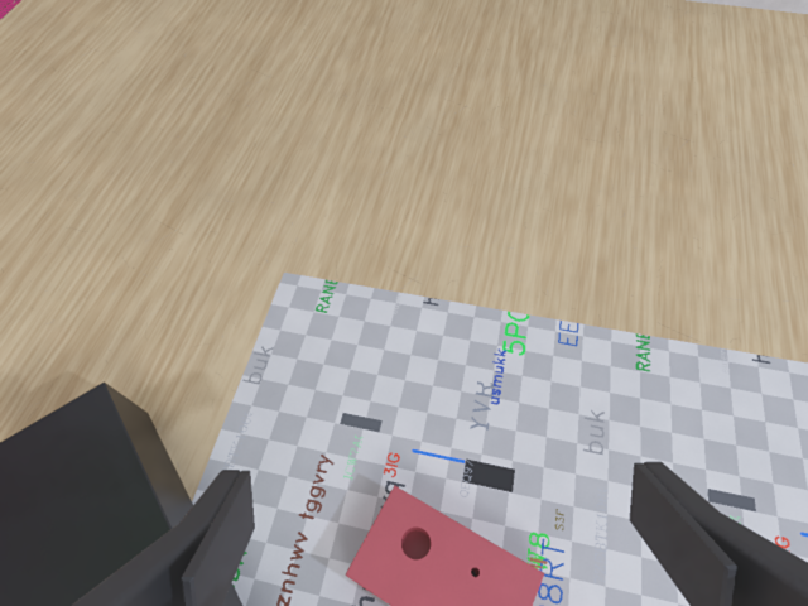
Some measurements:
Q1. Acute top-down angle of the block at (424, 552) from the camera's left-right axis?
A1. 30°

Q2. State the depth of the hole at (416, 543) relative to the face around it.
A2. 14 mm

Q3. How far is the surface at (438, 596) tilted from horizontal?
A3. 0°

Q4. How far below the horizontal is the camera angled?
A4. 60°

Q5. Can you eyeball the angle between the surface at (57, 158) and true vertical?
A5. 90°

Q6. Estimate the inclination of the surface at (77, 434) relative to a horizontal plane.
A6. 0°

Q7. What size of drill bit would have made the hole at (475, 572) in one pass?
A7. 5 mm

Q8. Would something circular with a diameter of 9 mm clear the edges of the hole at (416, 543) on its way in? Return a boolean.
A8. True

